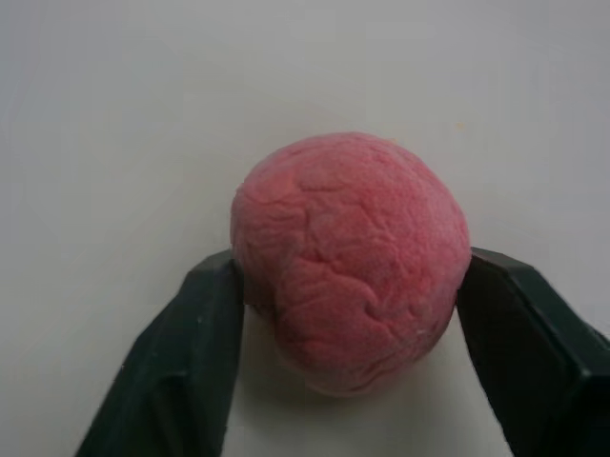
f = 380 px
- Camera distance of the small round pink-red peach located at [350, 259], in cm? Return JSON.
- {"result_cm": 7.2}
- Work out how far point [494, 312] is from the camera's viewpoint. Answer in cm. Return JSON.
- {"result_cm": 7.6}
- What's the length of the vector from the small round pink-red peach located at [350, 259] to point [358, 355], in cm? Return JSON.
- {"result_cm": 1.9}
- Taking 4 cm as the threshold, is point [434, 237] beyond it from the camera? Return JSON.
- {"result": true}
